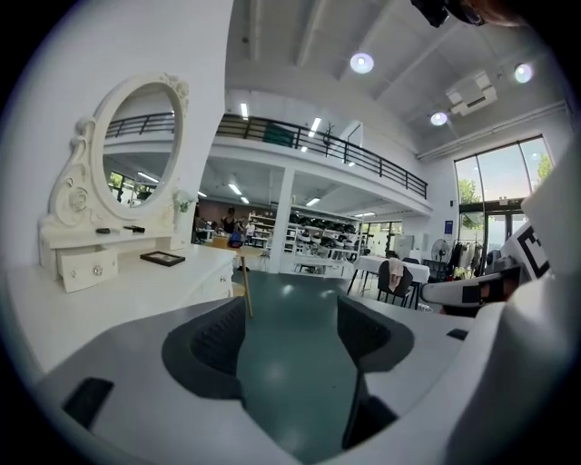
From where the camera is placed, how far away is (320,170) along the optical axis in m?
3.058

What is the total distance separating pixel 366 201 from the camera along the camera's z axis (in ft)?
14.758

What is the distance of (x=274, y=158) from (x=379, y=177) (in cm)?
295.3

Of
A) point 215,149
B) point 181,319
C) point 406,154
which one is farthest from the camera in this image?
point 406,154

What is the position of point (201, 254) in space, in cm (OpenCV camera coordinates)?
(-49.5, 13.7, 65.8)

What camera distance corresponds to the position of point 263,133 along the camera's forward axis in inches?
115.31

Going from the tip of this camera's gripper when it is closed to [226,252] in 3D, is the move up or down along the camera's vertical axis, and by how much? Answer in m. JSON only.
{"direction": "down", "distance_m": 0.094}

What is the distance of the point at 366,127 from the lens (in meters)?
3.616

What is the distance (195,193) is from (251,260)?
2.563 meters

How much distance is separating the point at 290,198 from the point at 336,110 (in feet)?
11.128

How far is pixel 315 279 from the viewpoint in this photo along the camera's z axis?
3.025 metres

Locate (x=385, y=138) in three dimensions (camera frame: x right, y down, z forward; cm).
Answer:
(325.7, -321.9, 373.6)

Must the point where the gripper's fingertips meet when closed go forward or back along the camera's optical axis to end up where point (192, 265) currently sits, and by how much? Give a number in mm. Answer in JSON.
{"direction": "forward", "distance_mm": 360}

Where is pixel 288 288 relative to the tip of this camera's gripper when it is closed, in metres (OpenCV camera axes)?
(-0.088, 0.965, 2.144)

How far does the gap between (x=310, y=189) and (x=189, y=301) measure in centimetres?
434.9

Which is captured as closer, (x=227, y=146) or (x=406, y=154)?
(x=227, y=146)

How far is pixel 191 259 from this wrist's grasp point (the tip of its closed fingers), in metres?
0.649

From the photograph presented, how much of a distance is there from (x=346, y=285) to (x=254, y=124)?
442.2cm

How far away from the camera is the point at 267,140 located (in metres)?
2.942

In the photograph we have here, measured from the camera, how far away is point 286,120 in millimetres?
3557

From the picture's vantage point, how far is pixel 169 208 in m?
0.630

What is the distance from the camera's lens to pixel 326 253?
368.8 centimetres

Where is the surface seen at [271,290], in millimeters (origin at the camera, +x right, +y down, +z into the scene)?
(-335, 969, 2063)

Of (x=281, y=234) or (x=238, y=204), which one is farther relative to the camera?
(x=238, y=204)

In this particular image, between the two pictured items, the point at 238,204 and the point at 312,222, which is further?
the point at 238,204

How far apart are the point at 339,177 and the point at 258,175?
2320mm

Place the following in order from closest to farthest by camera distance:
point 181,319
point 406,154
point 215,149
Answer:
point 181,319 < point 215,149 < point 406,154
